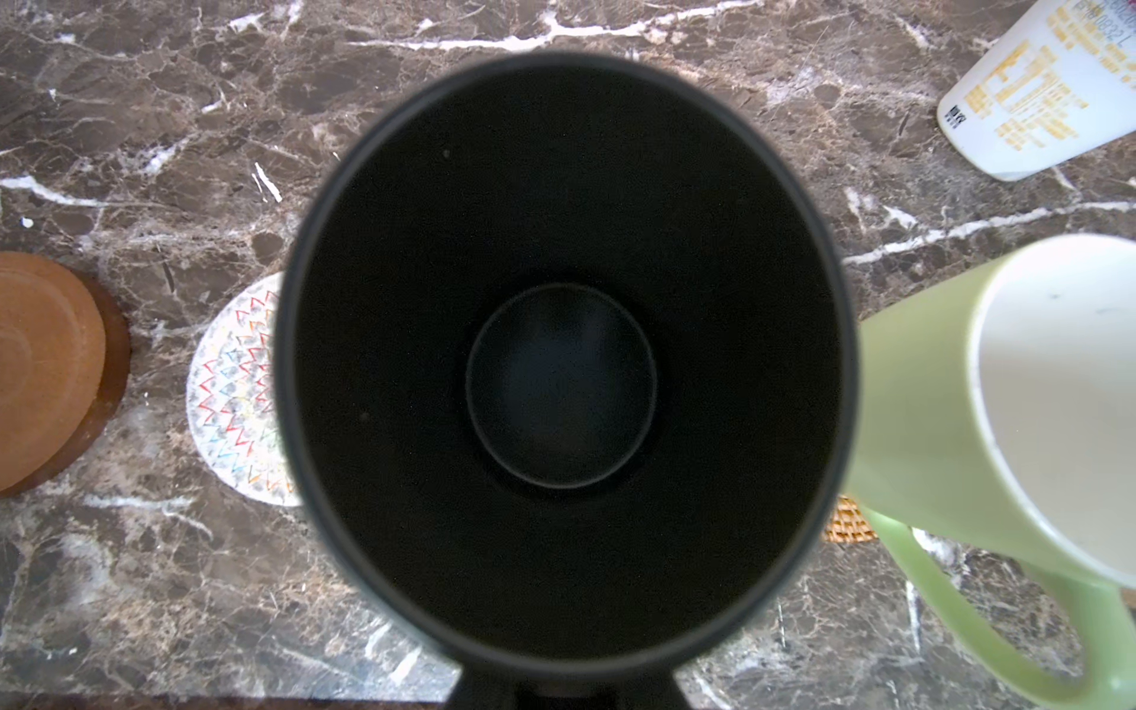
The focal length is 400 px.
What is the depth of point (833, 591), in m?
0.190
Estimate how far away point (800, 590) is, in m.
0.190
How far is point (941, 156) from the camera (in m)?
0.239
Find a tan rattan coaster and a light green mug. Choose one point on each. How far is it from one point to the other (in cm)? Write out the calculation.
Tan rattan coaster: pixel (850, 522), depth ≈ 19.2 cm
Light green mug: pixel (921, 418), depth ≈ 11.1 cm
Difference across the image ≈ 7.0 cm
Depth difference = 19.2 - 11.1 = 8.1 cm
Straight-line distance = √(difference across the image² + depth difference²) = √(7.0² + 8.1²) = 10.7 cm
